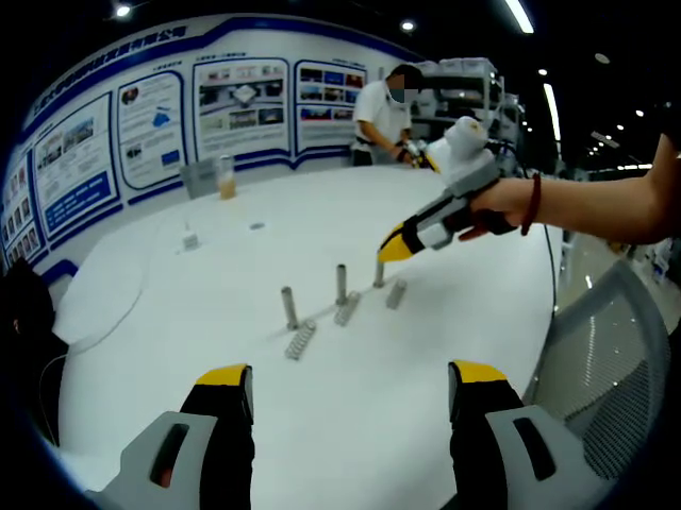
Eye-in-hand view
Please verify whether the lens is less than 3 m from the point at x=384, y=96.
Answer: Yes
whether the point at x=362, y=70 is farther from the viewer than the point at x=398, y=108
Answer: Yes
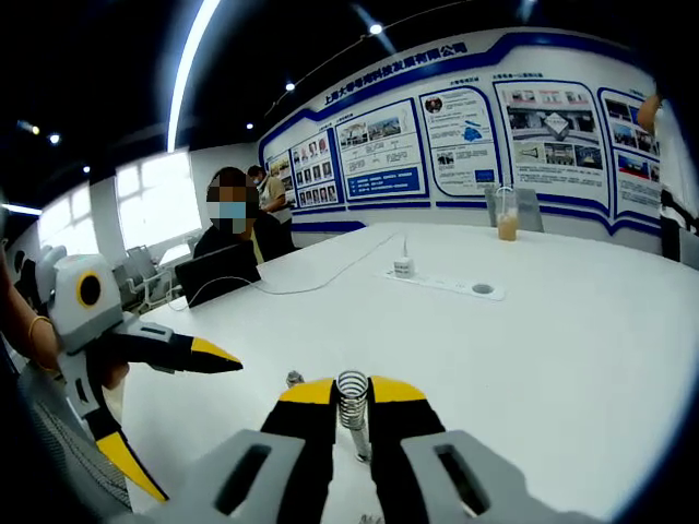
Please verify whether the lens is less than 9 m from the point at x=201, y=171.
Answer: Yes
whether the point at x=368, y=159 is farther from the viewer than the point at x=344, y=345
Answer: Yes
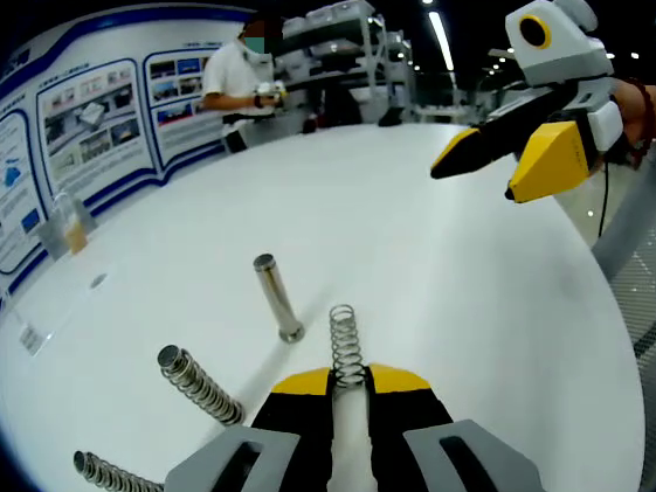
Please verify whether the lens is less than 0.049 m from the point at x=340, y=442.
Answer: No
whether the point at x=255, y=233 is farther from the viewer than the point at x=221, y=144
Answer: No
